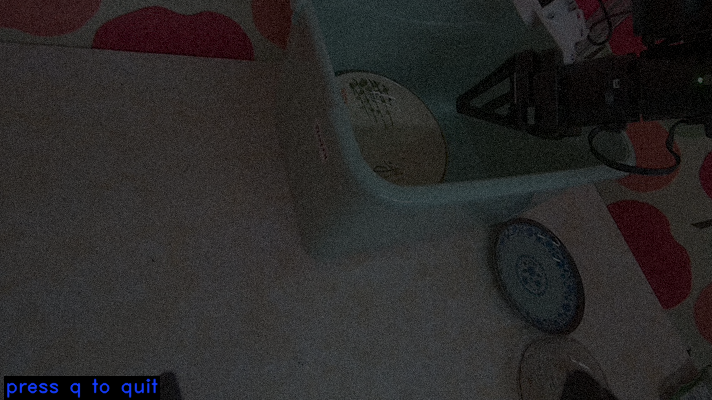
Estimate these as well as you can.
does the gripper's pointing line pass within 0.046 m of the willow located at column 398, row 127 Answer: No.
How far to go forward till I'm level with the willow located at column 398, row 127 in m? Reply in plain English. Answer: The willow located at column 398, row 127: 0.420 m.
